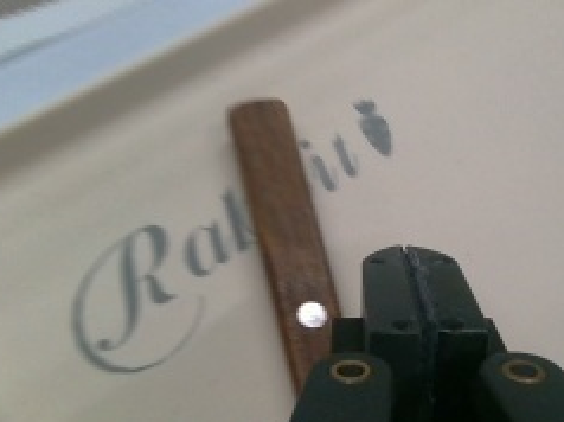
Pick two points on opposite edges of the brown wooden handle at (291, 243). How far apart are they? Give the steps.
Actual size: about 1.5 cm
Edges: (261, 251), (320, 236)
Apparent size = sqrt((320 - 261)^2 + (251 - 236)^2) = 61 px
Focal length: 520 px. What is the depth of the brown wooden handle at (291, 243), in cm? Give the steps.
Distance = focal length * actual size / apparent size = 520 * 1.5 / 61 = 12.8 cm
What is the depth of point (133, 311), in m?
0.120
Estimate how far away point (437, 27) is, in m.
0.170
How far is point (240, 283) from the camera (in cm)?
12.6
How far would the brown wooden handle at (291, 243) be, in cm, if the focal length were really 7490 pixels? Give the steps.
Distance = focal length * actual size / apparent size = 7490 * 1.5 / 61 = 184.2 cm
